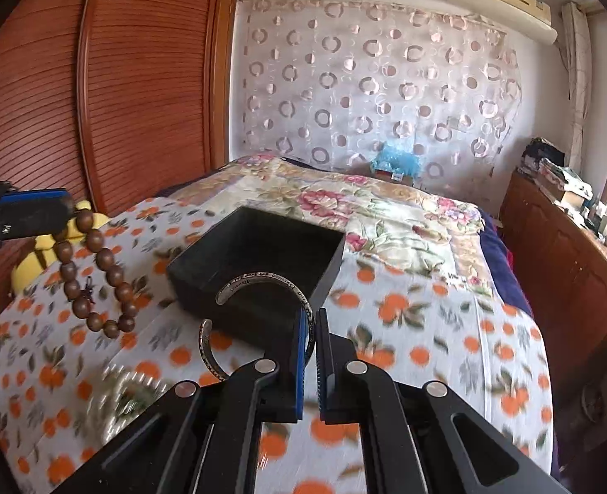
(1) What's the camera's distance to the floral quilt at (353, 197) (meters)? Digits only.
Solution: 1.171
(2) Which object, the spot at pixel (305, 465) or the open black box at (262, 264), has more distance to the camera?
Solution: open black box at (262, 264)
(3) The spot at pixel (509, 222) or the spot at pixel (108, 350): which one is nearer the camera?
Solution: spot at pixel (108, 350)
(4) quick q: the spot at pixel (134, 388) under 0.3 m from the cam?
Solution: yes
(5) camera to the spot at pixel (518, 149) distance pls
[meters] Digits only.
Solution: 1.357
(6) Along the viewing direction, how far away is the spot at pixel (419, 89) (meters)? Digits only.
Solution: 1.488
(7) 0.4 m — is the spot at pixel (196, 199) closer than that to the camera?
Solution: no
(8) Tell me how far it is between the open black box at (262, 264) and the floral quilt at (353, 197). [meters] Digits only.
Solution: 0.955
